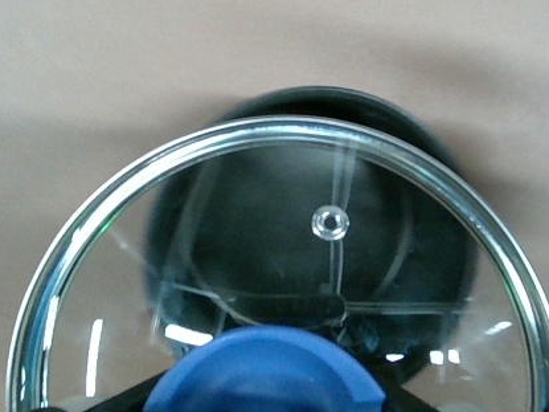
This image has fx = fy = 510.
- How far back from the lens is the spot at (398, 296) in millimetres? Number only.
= 224
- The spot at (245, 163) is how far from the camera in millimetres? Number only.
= 220
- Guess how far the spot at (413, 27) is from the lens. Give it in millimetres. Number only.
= 322
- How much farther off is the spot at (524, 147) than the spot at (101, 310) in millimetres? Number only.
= 129
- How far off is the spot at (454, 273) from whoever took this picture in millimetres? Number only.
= 199
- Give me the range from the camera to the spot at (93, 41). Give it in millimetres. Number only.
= 310
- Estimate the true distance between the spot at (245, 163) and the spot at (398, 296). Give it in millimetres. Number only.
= 88
